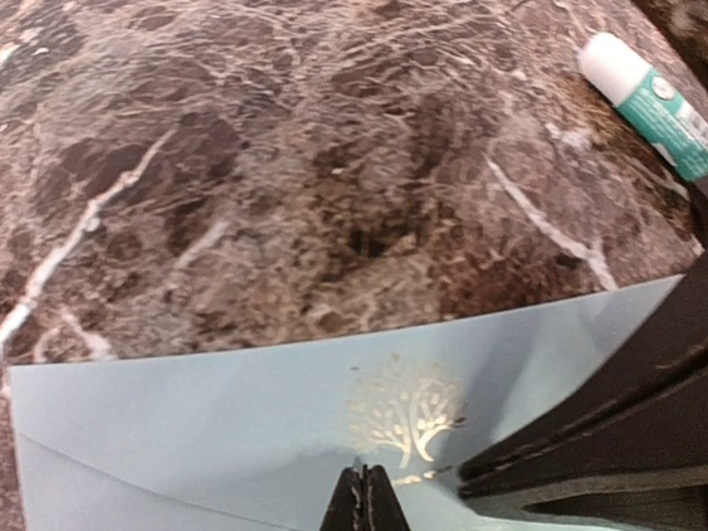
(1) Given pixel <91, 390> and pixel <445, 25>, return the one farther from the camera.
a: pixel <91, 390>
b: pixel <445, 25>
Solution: b
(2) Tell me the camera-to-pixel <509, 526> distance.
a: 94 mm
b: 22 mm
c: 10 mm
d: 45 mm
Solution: a
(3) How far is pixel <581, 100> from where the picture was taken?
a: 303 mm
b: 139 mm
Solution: b
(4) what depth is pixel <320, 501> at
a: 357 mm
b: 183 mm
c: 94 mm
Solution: c
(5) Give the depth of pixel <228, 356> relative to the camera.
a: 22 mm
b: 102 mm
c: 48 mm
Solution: b
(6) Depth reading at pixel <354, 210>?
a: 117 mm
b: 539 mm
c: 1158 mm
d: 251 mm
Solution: a
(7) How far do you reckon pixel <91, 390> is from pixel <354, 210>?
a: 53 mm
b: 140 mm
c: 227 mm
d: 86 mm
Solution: d
